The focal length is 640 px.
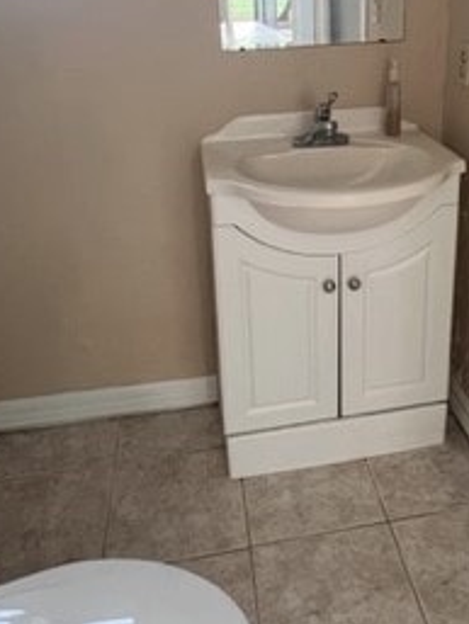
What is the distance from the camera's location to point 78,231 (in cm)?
186

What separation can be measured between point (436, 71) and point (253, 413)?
108cm

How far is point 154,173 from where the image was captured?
1.79 metres

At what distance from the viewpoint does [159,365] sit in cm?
209

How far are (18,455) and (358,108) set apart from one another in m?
1.39

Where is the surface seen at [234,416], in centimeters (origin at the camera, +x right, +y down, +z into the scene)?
(1, 24, 178)

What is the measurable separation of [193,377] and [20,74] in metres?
1.03

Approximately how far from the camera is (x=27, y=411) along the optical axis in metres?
2.13

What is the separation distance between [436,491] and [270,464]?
1.45ft

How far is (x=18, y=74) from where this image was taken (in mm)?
1626

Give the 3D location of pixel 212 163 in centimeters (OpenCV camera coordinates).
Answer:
(-5, -38, 156)

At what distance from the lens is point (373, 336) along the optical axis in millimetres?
1690

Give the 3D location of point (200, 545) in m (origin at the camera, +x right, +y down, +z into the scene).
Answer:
(-0.06, 0.52, 1.71)

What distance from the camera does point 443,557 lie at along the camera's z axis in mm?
1612

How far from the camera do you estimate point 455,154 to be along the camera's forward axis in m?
1.64

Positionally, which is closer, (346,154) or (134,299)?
(346,154)

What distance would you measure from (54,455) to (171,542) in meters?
0.50

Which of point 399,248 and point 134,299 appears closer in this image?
point 399,248

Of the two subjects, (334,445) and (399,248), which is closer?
(399,248)

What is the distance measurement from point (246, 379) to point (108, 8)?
1.02m

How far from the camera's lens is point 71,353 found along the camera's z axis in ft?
6.72
